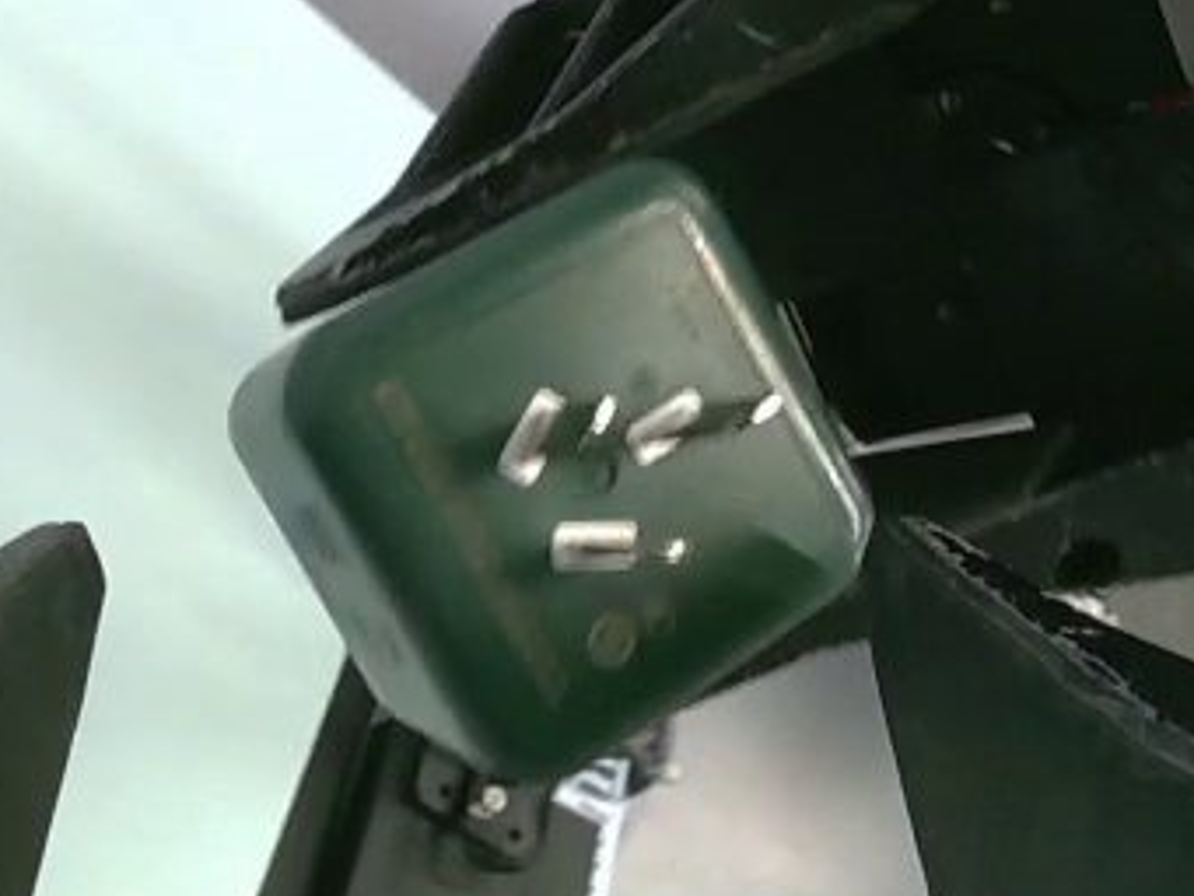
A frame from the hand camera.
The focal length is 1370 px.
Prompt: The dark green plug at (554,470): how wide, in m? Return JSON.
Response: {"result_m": 0.061}

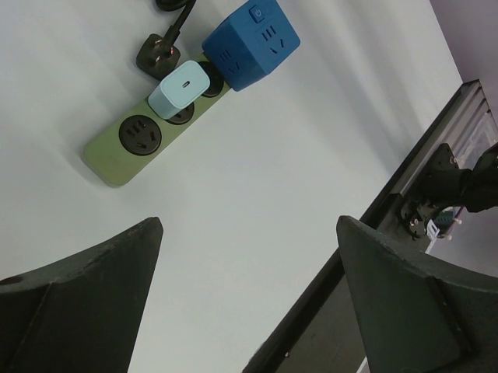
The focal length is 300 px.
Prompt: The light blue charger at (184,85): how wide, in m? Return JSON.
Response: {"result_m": 0.027}

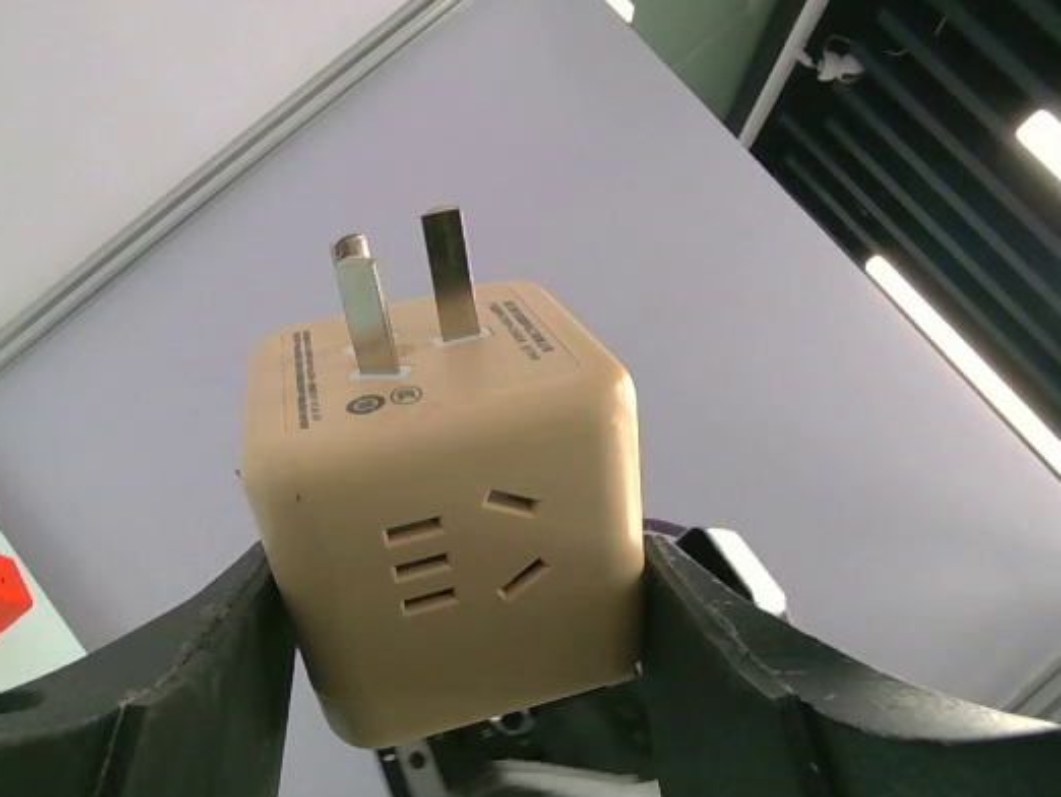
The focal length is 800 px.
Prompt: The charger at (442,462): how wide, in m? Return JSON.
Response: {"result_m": 0.056}

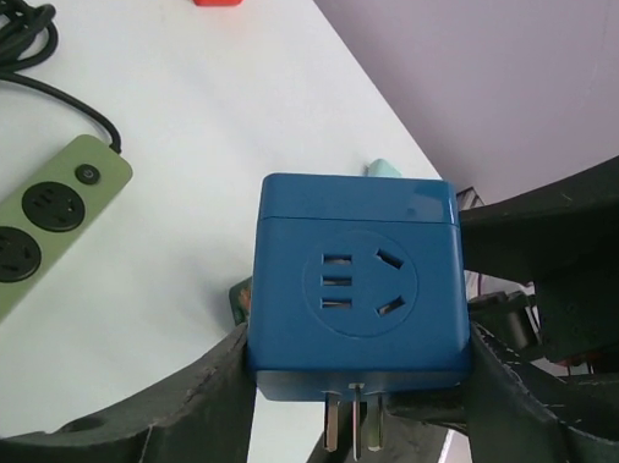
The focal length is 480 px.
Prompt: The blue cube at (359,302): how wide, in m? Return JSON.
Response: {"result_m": 0.059}

